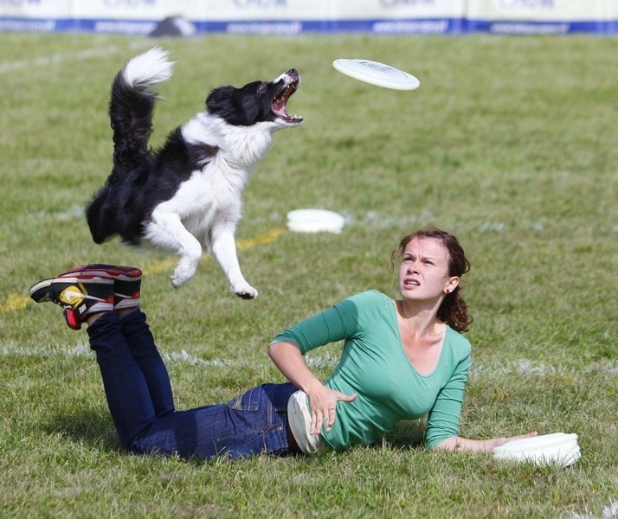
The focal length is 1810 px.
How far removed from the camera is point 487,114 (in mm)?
26328

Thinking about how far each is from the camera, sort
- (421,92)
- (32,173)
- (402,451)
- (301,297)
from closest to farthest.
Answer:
1. (402,451)
2. (301,297)
3. (32,173)
4. (421,92)

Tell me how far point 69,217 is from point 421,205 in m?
3.94

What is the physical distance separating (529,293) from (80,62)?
1867 centimetres

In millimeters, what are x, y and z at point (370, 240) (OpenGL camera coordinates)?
(568, 173, -16812)

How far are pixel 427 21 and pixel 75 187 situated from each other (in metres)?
13.5

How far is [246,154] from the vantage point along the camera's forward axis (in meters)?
8.50

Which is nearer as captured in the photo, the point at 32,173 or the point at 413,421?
the point at 413,421

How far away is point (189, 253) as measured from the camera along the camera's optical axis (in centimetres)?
810

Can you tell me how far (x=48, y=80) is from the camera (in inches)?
1152

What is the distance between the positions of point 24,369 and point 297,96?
58.3 feet

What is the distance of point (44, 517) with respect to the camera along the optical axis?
265 inches

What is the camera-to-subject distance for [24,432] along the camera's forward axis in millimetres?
8547

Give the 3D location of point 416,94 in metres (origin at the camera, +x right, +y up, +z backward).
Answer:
(1.67, 2.56, -28.00)

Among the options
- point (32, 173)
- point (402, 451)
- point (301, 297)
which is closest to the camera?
point (402, 451)

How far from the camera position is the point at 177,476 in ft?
24.8

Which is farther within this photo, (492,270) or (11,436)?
(492,270)

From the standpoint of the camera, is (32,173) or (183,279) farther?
(32,173)

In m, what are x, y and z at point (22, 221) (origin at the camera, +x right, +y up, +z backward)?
(-2.83, 0.37, -17.83)

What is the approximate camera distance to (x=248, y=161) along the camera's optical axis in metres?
8.56

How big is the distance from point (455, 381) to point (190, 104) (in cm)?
1881

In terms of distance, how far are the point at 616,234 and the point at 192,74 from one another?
12.9m

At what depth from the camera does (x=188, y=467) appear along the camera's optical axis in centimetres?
777
